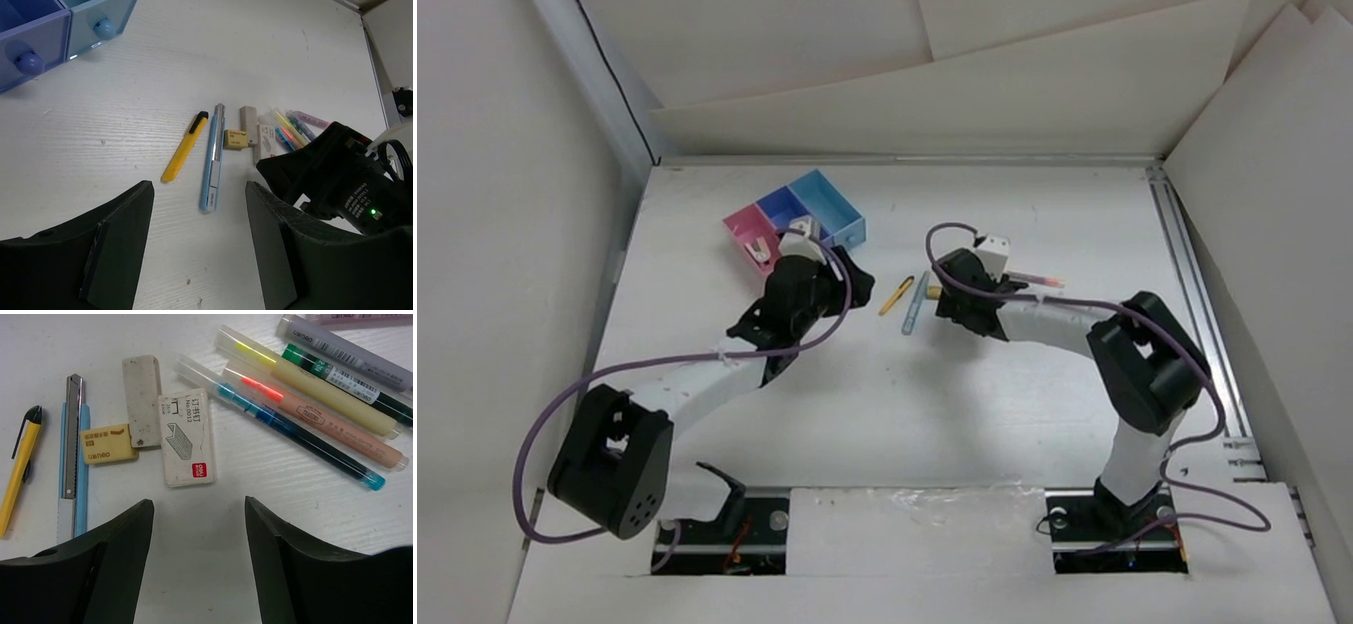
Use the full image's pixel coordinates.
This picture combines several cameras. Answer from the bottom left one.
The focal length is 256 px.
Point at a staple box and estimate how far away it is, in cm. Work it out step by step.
Location: (186, 439)
Edge pixels: (181, 392), (191, 484)
Apparent size = sqrt((191 - 181)^2 + (484 - 392)^2) = 93 px
Physical size: about 5.4 cm
Depth = focal length * physical size / apparent size = 256 * 5.4 / 93 = 14.9 cm
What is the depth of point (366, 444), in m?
0.14
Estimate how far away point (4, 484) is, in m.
0.18
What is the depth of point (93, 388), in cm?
16.8
